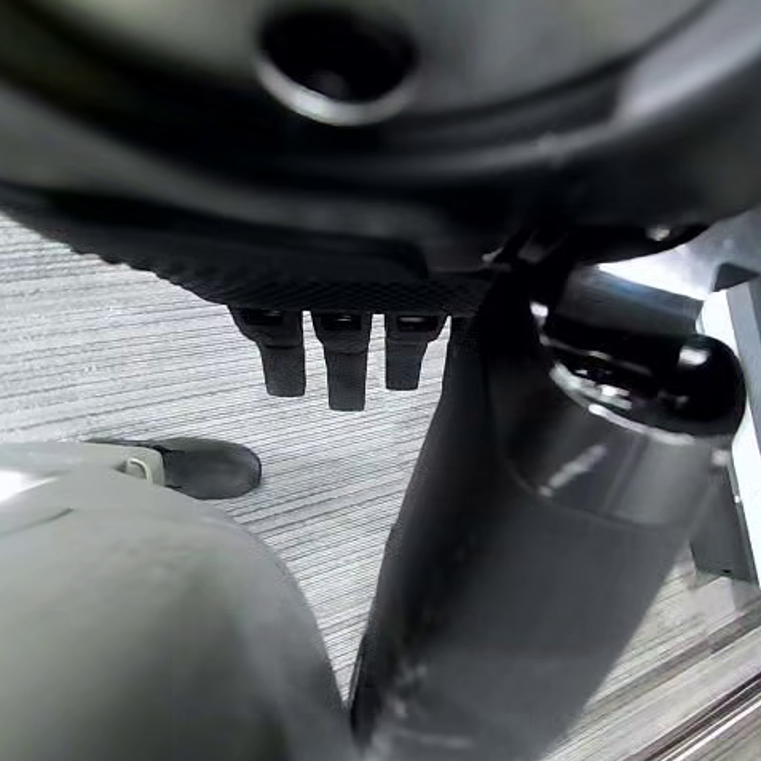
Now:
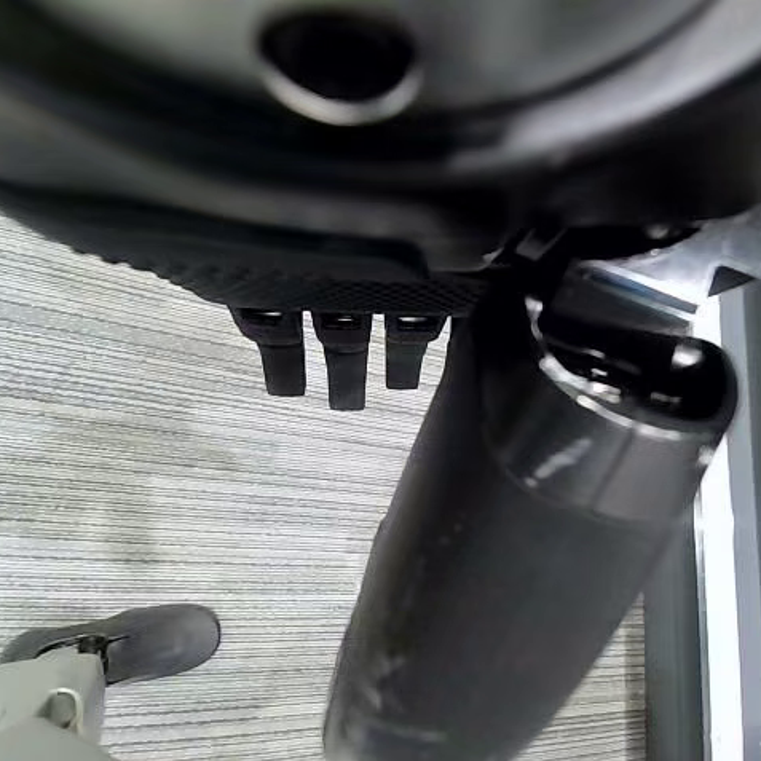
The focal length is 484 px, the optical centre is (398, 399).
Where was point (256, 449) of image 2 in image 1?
hidden
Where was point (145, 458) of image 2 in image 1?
[148, 310]
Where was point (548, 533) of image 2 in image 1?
on the gripper
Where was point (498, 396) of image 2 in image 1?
on the gripper
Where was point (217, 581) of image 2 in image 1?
[254, 402]
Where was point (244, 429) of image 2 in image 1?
hidden
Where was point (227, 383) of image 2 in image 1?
hidden
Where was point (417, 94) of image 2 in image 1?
on the gripper
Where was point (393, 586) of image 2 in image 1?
on the gripper
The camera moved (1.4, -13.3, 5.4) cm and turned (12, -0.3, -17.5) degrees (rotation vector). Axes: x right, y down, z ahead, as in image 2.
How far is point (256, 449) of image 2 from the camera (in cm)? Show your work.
Match in image 1: hidden, so can't triangulate
Depth ≈ 59.3 cm
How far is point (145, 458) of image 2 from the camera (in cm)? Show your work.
Match in image 1: (148, 310)
Lens distortion: small
Without the rotation = (148, 310) rotated by (-12, 0.3, 17.5) degrees = (181, 343)
Disparity in y = 343 - 458 = -115 px
Pixels from centre = 343 - 399 = -56 px
Depth = (focal length * move down - pixels from centre * move ahead) / disparity = (484 * (-13.3) - (-56) * 5.4) / (-115) = (-6437.2 - (-302.4)) / (-115) = -6134.8 / (-115) = 53.3 cm
